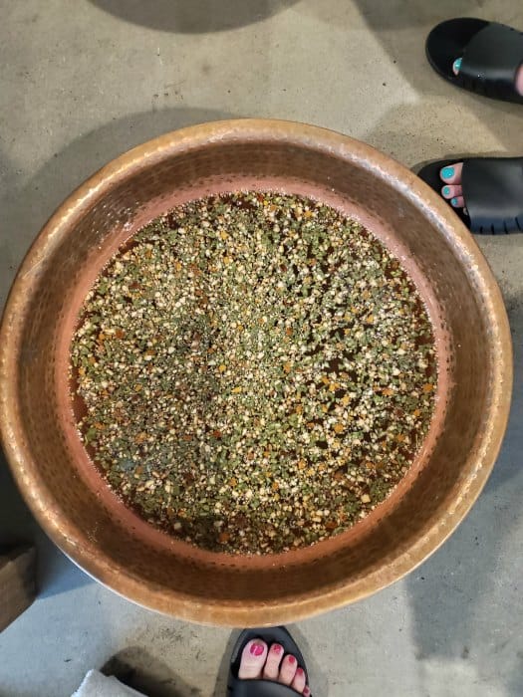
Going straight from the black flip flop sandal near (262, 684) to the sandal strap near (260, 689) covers 0.6 cm.
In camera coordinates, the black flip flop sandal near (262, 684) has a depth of 109.0 cm.
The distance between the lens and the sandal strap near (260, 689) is 108.8 cm.
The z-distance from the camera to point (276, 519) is 100.4 cm.
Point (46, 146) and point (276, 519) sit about 52.8 cm from each other.
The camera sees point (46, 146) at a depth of 109.4 cm.
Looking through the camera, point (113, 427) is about 101.0 cm away.
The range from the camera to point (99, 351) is 101.2 cm.
